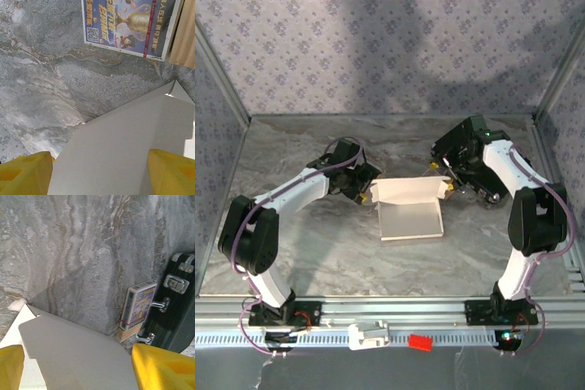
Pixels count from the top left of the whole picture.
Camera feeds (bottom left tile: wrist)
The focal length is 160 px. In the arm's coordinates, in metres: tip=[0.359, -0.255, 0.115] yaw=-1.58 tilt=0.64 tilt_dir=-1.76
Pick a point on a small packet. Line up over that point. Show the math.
Small packet: at (138, 308)
Spot straight below the gripper: (19, 287)
Error right in the picture ≈ 0.190 m
Error up in the picture ≈ -0.098 m
Picture right, in the arm's axes = (cos(yaw), sin(yaw)) = (cos(-1.58), sin(-1.58)) = (-0.009, -1.000)
Picture up, in the arm's axes = (-sin(yaw), cos(yaw)) = (1.000, -0.009)
Move = error right × picture right + error up × picture up = 0.190 × (-0.009, -1.000) + (-0.098) × (1.000, -0.009) = (-0.100, -0.189) m
Goal = tip + move = (0.359, -0.255) + (-0.100, -0.189) = (0.259, -0.444) m
Length of the move = √((-0.100)² + (-0.189)²) = 0.214 m
Lined up already (within 0.02 m)? 0.214 ≥ 0.02, so no
